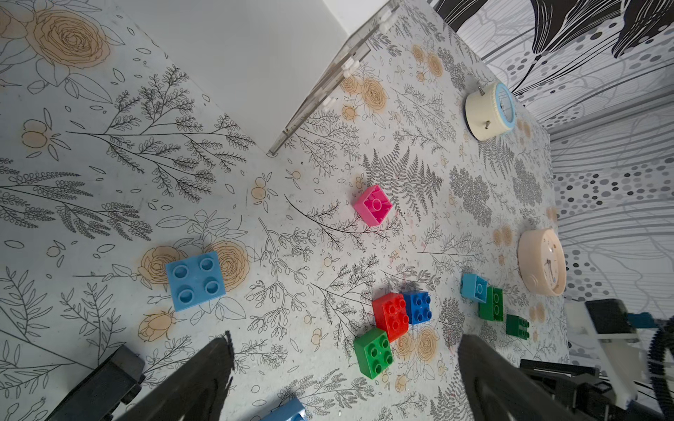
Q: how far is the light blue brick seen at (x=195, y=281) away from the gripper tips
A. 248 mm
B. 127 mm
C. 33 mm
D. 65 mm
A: B
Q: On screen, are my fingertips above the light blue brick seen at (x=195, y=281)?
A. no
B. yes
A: A
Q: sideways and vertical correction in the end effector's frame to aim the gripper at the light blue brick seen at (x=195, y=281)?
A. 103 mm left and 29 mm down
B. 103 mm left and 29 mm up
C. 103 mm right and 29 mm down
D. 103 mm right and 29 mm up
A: A
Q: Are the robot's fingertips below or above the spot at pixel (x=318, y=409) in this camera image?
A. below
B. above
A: B
